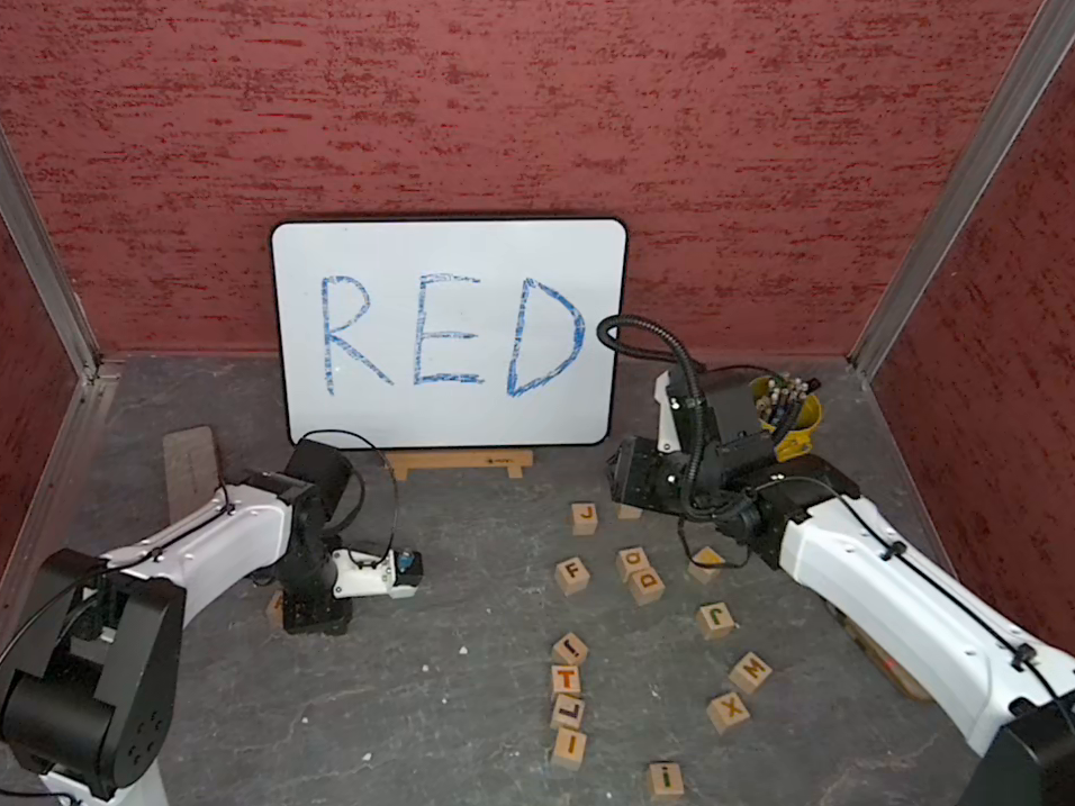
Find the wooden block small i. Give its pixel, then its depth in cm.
(666, 779), 82.3 cm
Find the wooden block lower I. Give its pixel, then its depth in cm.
(571, 743), 84.3 cm
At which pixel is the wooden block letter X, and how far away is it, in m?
(724, 713), 0.867 m
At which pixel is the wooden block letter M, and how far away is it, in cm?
(751, 670), 89.9 cm
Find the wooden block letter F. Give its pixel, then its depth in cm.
(574, 577), 96.7 cm
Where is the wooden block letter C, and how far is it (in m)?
(714, 621), 0.932 m
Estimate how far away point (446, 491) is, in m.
1.08
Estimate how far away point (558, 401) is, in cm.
103.6
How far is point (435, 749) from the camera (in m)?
0.87
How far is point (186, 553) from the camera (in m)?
0.56
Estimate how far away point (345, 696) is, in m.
0.91
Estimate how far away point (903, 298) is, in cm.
114.2
